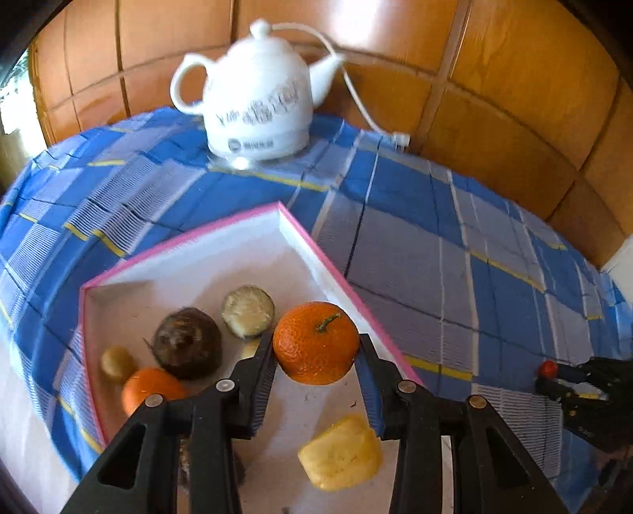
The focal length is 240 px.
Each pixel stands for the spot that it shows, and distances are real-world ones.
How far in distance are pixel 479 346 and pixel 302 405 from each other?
0.167m

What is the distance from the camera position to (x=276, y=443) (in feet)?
0.398

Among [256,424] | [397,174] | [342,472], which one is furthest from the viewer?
[397,174]

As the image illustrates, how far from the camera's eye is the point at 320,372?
0.313 ft

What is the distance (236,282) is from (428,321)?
160mm

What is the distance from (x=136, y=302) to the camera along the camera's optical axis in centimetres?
15.8

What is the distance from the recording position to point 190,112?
24.9cm

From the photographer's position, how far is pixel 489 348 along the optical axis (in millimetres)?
181

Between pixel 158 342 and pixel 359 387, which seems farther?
pixel 359 387

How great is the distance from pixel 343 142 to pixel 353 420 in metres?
0.392

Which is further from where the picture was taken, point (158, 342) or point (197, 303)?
point (197, 303)

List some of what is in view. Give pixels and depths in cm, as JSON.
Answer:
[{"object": "pink-rimmed tray", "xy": [301, 237], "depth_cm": 18.2}]

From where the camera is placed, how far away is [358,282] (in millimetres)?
198

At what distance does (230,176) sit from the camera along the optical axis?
26.5 centimetres

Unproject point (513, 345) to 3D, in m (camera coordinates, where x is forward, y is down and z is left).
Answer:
(0.186, 0.074, -0.211)

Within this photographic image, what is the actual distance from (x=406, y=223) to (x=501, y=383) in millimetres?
196

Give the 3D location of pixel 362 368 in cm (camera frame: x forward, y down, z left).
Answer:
(9.5, 3.9, -2.0)

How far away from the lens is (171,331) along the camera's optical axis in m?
0.128
